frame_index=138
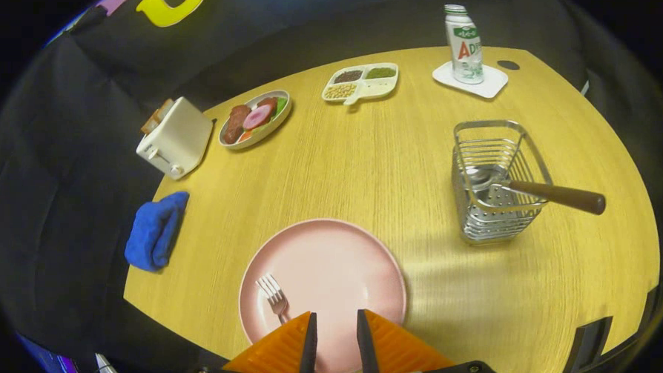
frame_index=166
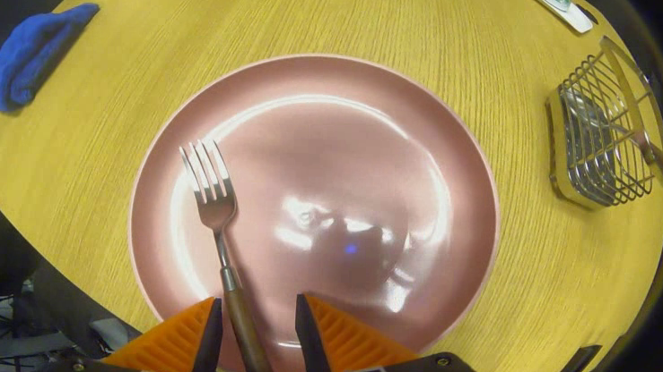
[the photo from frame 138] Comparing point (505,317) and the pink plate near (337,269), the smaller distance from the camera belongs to point (505,317).
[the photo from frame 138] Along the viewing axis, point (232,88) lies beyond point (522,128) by 632 mm.
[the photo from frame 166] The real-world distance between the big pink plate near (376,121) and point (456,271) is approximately 101 mm.
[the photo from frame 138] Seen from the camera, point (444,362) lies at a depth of 65 mm.
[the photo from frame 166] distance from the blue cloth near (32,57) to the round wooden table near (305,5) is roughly 326 mm
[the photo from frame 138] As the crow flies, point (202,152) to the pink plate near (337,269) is 522 mm.
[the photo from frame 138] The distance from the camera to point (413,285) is 207 mm.
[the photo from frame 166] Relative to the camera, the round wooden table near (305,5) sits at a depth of 212 mm.
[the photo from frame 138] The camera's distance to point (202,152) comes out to 573 mm.
